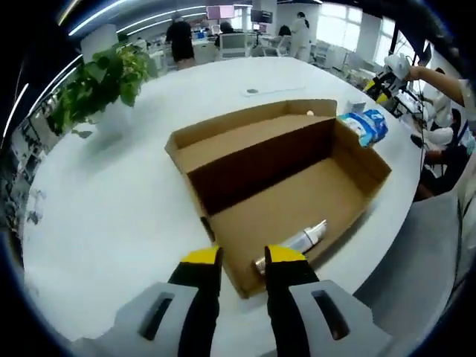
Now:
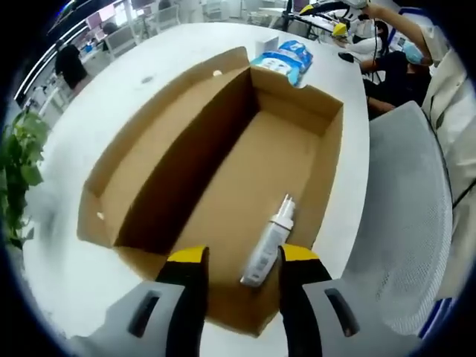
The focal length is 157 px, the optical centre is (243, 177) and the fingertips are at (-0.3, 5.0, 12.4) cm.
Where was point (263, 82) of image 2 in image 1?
[340, 134]
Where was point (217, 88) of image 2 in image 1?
[304, 123]
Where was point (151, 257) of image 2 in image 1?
[200, 206]
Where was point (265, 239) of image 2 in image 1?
[292, 242]
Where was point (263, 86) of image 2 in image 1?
[339, 137]
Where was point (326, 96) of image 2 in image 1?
[381, 161]
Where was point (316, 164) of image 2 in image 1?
[353, 209]
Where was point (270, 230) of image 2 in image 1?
[300, 238]
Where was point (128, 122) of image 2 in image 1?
[228, 114]
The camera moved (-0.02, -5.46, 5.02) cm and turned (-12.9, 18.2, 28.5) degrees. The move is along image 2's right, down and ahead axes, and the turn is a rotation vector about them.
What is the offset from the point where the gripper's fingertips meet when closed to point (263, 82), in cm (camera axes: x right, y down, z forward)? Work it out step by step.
Match in image 1: (340, 134)
Lens distortion: too large to triangulate
Depth by eye ≈ 21.3 cm
Right of the camera ≈ 3.1 cm
Down from the camera ≈ -14.9 cm
Offset = (right, down, depth) − fingertips = (3.1, -14.9, 21.3) − (-0.3, 5.0, 12.4) = (3.4, -19.9, 8.9) cm
Would closing now pinch that exact spot? no
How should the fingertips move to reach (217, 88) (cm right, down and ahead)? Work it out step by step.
Match in image 1: (304, 123)
Lens distortion: significant, but it mostly cancels in the depth
With the camera's turn undone = (304, 123) rotated by (12.9, -18.2, -28.5) degrees = (213, 71)
Disparity in y = 71 − 88 = -17 px
Pixels from centre = 71 − 177 = -106 px
Depth = (focal length × move down − pixels from centre × move ahead) / disparity = (157 × (-5.46) − (-106) × 5.02) / (-17) = (-857.22 − (-532.12)) / (-17) = -325.1 / (-17) = 19.1 cm
Right of the camera ≈ -3.7 cm
Down from the camera ≈ -12.3 cm
Offset = (right, down, depth) − fingertips = (-3.7, -12.3, 19.1) − (-0.3, 5.0, 12.4) = (-3.4, -17.3, 6.7) cm
Would closing now pinch that exact spot? no
